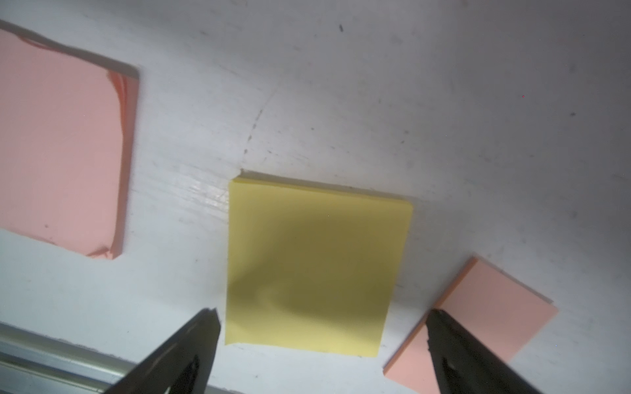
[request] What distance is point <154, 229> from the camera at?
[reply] 10.1 cm
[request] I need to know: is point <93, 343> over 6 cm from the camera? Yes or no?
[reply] Yes
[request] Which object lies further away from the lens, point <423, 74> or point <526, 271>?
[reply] Point <526, 271>
